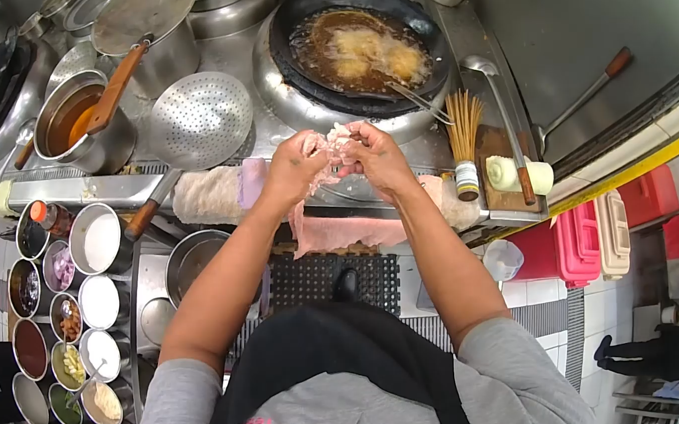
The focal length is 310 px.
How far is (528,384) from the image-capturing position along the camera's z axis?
203 mm

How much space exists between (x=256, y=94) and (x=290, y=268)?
805mm

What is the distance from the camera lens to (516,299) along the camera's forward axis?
1409mm

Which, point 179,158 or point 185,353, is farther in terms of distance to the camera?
point 179,158

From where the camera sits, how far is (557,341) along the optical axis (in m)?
1.348

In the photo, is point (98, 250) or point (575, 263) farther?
point (575, 263)

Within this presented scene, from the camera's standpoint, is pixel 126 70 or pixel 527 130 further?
pixel 527 130

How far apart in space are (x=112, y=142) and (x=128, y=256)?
28.8 centimetres

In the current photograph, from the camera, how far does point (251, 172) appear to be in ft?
1.786

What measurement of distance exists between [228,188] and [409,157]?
1.413 feet

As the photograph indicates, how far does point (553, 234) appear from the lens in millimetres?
973

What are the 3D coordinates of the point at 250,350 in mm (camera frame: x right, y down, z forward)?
(-84, 131, 263)

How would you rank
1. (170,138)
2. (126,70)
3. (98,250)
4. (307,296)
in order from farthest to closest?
(307,296) → (170,138) → (98,250) → (126,70)

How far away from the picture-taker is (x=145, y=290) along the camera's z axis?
104.6 cm

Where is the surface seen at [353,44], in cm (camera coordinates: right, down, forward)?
(3.8, -41.3, 67.2)

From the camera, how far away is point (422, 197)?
40.6 cm

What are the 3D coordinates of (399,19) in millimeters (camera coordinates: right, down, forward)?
(173, -538, 724)

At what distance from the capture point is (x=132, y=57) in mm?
433

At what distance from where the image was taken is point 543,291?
1.432 meters

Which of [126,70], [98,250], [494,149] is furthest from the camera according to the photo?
[494,149]

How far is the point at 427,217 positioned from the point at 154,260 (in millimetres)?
1101

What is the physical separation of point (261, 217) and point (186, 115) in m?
0.459

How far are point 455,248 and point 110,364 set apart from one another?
70.7cm
